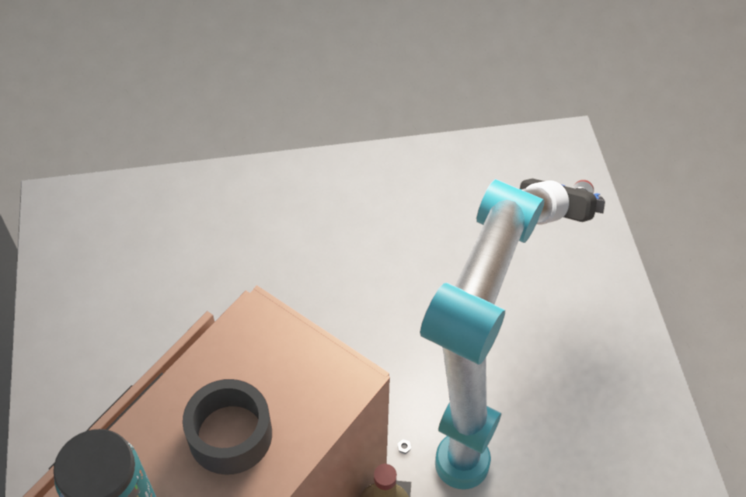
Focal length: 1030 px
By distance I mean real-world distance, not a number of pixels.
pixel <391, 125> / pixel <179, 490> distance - 2.21 m
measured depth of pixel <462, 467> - 1.62 m
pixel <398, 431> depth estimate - 1.71 m
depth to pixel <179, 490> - 1.19 m
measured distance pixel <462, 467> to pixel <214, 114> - 1.96 m
